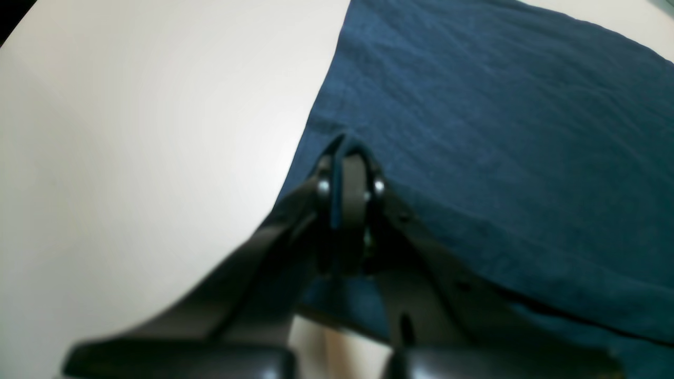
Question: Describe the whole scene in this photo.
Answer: A dark blue piece of fabric lies on a pale, plain surface, with part of it folded or bunched up. Dark gripper parts reach in from the bottom of the view and meet at the fabric near the middle.

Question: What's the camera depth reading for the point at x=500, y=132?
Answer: 213 millimetres

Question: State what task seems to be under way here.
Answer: The gripper seems to be handling or folding a piece of fabric.

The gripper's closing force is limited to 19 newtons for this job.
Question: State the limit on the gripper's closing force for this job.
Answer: The closing force is limited to 19 newtons.

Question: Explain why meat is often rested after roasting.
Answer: Resting lets the juices settle back through the meat, so less runs out when it is carved.

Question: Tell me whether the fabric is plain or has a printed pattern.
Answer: The fabric looks plain, with no printed pattern visible.

